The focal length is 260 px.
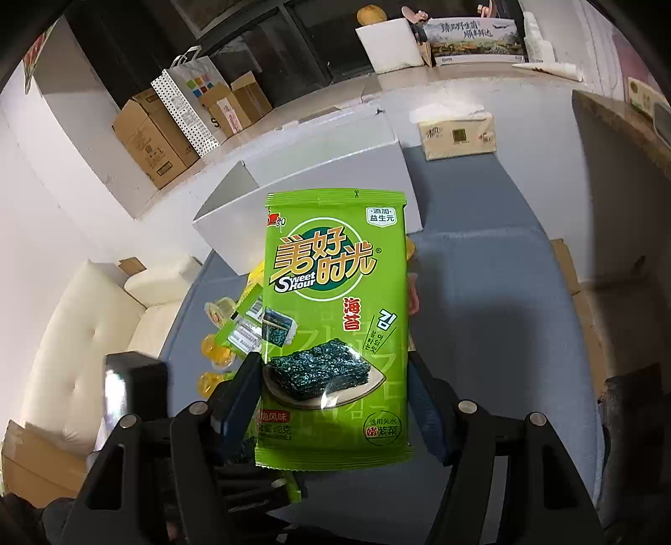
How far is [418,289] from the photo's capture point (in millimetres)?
250

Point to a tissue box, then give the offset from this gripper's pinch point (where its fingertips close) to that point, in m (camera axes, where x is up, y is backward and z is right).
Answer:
[459,136], offset (0.290, -0.203, 0.211)

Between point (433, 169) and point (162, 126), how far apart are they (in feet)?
2.94

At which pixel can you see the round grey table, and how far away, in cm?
(482, 293), 21.6 cm

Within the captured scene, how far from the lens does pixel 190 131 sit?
70.5 centimetres

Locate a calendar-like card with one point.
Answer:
[474, 35]

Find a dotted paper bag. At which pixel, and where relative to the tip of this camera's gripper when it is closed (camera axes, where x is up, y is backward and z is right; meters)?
(188, 100), offset (0.696, -0.482, -0.495)

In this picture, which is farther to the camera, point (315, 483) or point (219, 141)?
point (219, 141)

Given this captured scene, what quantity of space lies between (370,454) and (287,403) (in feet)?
0.14

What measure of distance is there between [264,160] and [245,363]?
1.452 ft

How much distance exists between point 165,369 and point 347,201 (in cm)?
13.3

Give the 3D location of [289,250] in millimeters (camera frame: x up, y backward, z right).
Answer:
(19, -119, -19)

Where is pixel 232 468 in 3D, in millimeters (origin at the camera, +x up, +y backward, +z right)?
(-118, -131, -65)

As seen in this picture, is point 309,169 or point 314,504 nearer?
point 314,504

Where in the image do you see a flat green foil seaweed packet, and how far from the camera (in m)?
(335,330), 0.109 m

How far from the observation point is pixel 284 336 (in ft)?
0.36

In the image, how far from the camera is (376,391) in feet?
0.33

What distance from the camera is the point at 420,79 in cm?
38.0

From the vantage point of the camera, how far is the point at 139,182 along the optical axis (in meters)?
0.76

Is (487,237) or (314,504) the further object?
(487,237)

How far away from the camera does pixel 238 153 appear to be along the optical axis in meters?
0.52

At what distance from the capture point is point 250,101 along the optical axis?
2.380 ft

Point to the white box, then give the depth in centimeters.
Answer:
[308,171], 24.6 centimeters
